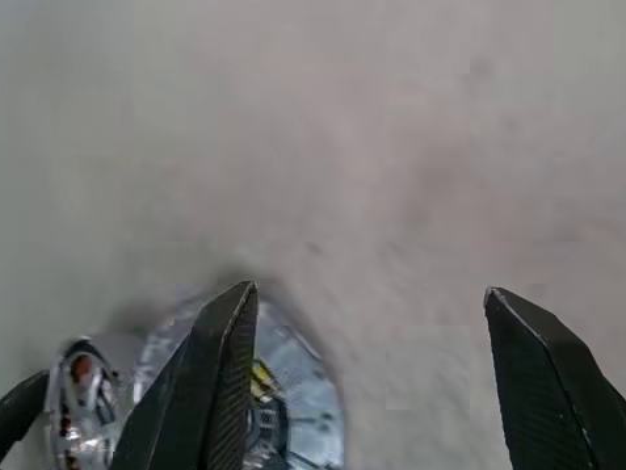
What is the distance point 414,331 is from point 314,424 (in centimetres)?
5.2

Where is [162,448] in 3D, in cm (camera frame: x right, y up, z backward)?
(-1.9, -2.7, -6.6)

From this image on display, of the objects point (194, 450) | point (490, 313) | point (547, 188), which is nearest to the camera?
point (194, 450)

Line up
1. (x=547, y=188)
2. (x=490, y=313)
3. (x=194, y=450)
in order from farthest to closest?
(x=547, y=188)
(x=490, y=313)
(x=194, y=450)

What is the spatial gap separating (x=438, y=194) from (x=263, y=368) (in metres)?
0.094

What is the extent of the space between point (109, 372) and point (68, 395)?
0.037 m

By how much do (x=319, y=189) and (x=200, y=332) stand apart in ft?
0.375

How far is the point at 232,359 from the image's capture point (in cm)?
8.2

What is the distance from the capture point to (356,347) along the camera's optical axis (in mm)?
183

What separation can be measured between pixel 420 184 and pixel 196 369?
0.366 ft

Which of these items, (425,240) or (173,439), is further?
(425,240)

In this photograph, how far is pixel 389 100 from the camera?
0.176 metres

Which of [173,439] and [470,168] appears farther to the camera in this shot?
[470,168]

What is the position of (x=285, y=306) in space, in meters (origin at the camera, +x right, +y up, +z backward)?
(-0.011, -0.028, -0.201)

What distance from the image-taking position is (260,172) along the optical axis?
0.211 metres

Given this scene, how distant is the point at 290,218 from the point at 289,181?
0.014 metres

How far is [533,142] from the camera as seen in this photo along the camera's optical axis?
14.8 cm

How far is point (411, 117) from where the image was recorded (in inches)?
6.71

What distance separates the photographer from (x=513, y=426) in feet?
0.303

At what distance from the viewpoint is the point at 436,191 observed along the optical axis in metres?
0.165

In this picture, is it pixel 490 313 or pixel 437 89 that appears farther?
pixel 437 89

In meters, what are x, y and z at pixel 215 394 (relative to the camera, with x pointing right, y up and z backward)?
(-0.014, -0.022, -0.073)

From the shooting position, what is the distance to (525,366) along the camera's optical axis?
0.287 ft
